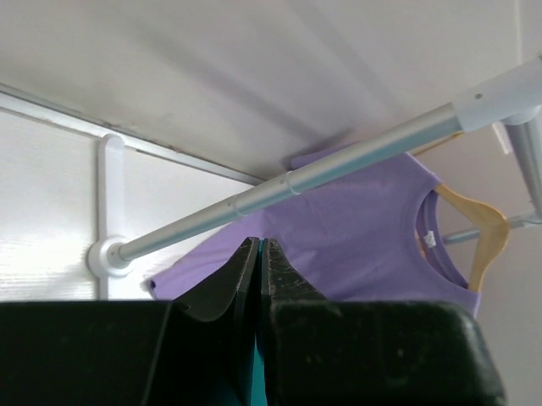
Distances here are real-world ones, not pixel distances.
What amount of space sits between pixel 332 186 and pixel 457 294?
0.310 metres

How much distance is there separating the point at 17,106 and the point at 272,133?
40.5 centimetres

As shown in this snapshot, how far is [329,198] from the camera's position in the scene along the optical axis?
69.4 centimetres

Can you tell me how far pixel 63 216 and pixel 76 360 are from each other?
18.97 inches

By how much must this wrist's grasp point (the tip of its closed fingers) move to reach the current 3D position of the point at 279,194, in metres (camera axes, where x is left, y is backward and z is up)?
(-0.012, -0.143, 0.027)

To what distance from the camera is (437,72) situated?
0.546 metres

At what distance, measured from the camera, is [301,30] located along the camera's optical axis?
1.392 ft

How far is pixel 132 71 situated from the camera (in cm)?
45.2

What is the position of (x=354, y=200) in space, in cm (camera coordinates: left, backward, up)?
(-16.5, -67.5, 1.6)

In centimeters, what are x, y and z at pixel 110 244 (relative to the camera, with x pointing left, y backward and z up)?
(21.9, -44.3, -4.9)

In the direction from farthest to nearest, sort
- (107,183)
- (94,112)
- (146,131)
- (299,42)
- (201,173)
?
(201,173), (146,131), (94,112), (107,183), (299,42)

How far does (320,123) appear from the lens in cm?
65.0

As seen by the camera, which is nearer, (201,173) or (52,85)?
(52,85)

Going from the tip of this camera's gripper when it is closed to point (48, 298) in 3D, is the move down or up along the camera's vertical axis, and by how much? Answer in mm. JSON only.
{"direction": "down", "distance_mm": 93}

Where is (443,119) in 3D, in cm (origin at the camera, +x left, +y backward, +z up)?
(-11.1, -21.5, 5.8)

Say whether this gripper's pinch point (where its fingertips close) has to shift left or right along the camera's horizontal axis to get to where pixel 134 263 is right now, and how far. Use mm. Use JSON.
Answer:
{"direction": "left", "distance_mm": 190}

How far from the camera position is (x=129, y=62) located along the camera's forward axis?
435mm

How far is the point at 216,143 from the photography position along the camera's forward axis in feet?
2.166

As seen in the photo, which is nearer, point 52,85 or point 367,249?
point 52,85

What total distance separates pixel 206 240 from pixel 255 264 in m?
0.515

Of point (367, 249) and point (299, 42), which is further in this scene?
point (367, 249)

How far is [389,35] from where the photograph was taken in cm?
45.2

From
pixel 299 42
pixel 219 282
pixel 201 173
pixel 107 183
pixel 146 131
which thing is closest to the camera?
pixel 219 282

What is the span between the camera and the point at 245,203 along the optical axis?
31.1 centimetres

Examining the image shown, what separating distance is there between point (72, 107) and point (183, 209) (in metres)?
0.233

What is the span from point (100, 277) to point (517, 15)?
677mm

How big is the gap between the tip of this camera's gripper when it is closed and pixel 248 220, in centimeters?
56.0
